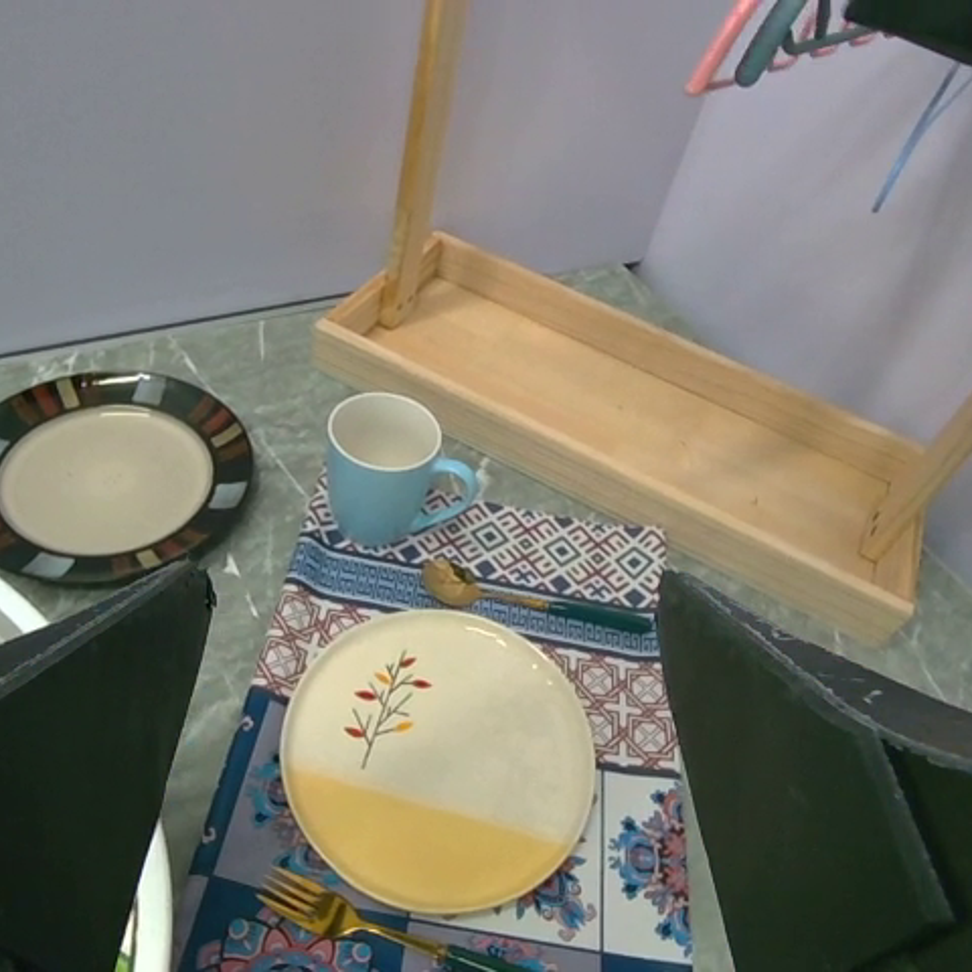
Check whether the width of the cream plate at pixel <440, 758> is under 13 centimetres.
No.

Is the cream plate at pixel <440, 758> nearer to the camera than the spoon at pixel <446, 578>, or the other way round?
The cream plate.

Compute the depth of the fork at pixel <292, 896> in camera coordinates. In centimeters, please. Roughly is fine. Write numbers in words.
Forty-five centimetres.

